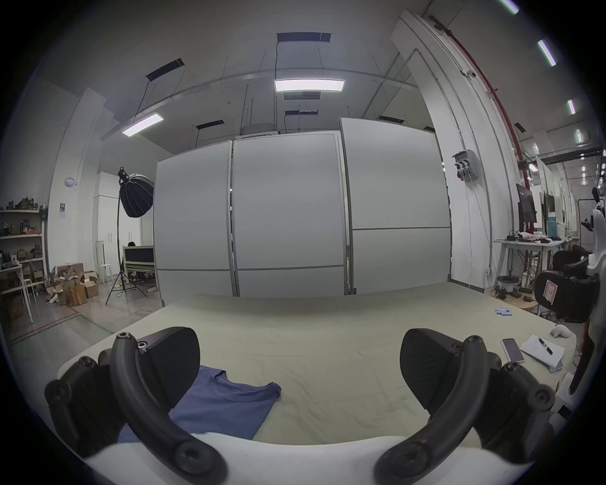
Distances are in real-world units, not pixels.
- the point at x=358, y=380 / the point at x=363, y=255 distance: 1.21 m
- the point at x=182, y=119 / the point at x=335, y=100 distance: 5.74 m
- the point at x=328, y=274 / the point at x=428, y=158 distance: 1.64 m
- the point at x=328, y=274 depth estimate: 1.54 m
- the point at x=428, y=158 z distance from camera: 1.49 m
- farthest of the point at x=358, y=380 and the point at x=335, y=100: the point at x=335, y=100
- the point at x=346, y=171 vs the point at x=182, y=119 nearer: the point at x=346, y=171
